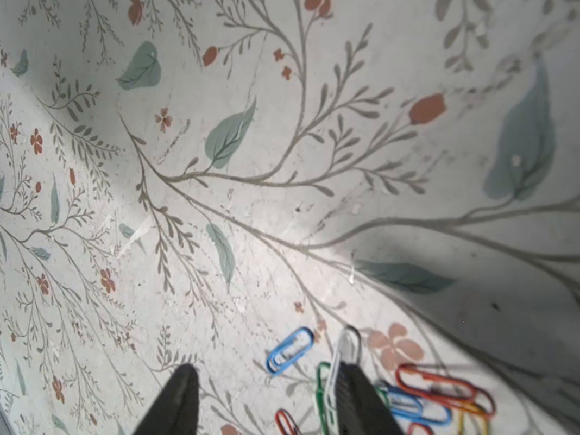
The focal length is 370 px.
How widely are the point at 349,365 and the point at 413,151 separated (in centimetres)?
5.6

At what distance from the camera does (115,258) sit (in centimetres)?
19.9

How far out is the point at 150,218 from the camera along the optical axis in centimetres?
17.6

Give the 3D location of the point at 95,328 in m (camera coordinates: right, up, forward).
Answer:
(-0.119, -0.062, 0.224)

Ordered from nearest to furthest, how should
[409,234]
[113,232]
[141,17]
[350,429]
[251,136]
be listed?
1. [350,429]
2. [409,234]
3. [251,136]
4. [141,17]
5. [113,232]

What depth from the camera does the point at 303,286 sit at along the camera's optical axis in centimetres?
13.4

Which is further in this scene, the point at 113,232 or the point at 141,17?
the point at 113,232

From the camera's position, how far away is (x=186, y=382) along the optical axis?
89mm

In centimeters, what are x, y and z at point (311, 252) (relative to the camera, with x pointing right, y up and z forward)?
(0.7, -1.1, 12.9)

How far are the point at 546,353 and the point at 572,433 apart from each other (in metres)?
0.018

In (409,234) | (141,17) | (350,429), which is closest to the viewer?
(350,429)

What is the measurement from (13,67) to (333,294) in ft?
0.844

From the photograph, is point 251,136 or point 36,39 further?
point 36,39

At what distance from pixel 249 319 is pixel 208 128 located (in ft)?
0.243

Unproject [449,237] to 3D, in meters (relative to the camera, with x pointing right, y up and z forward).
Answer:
(0.044, -0.004, 0.104)

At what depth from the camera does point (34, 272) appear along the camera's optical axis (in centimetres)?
26.2

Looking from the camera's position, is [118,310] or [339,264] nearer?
[339,264]

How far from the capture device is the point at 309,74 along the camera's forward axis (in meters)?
0.117

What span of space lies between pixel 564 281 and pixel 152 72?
16.2 centimetres

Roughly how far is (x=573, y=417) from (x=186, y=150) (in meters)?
0.146

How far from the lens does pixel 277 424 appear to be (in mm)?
154

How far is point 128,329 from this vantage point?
0.669 ft

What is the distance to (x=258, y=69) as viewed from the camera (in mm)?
127
